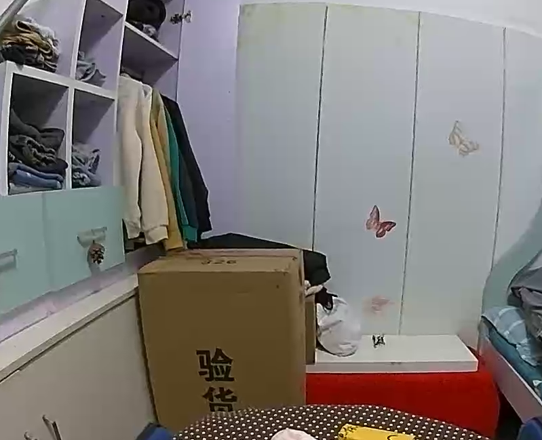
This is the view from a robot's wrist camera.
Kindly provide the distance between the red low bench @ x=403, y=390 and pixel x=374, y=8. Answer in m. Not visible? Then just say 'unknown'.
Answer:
Approximately 1.621 metres
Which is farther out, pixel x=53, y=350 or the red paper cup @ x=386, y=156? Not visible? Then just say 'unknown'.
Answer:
unknown
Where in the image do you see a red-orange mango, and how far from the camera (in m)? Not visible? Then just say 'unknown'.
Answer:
unknown
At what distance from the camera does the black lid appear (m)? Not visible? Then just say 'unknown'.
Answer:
unknown
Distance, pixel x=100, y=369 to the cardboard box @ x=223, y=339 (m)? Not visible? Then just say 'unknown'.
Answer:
Approximately 0.351 metres
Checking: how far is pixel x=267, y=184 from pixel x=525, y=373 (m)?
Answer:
Approximately 1.274 metres
